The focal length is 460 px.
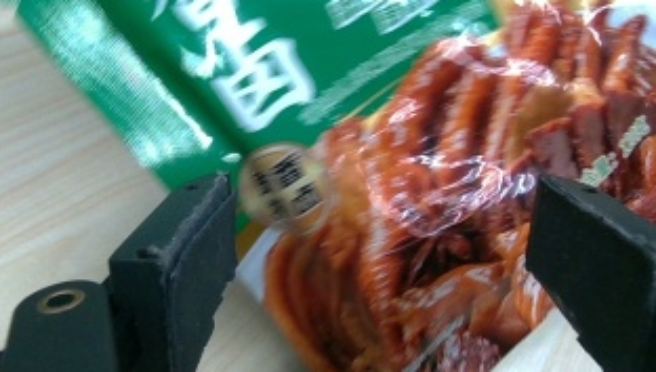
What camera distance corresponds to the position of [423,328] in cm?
13.4

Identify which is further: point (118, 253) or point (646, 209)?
point (646, 209)

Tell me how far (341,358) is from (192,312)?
0.07 metres

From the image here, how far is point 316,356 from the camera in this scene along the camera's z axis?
13.9 cm

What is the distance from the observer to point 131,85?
4.75 inches

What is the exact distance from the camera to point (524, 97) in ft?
0.46

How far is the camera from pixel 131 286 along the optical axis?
0.07m

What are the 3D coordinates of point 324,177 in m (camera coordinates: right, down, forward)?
(-0.001, -0.002, 0.130)

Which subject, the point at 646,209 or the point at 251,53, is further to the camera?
the point at 646,209

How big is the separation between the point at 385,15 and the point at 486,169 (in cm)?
5.5

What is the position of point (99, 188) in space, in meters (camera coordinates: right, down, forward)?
(-0.086, 0.001, 0.176)

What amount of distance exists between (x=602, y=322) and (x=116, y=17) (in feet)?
0.42

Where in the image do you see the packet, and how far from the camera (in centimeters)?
[402,133], 13.3 centimeters

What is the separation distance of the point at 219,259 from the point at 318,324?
2.26 inches

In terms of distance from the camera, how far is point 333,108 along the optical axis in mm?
130

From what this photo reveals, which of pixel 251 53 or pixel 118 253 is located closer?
pixel 118 253

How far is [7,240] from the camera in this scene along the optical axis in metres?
0.16

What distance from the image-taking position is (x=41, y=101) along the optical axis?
0.19 meters
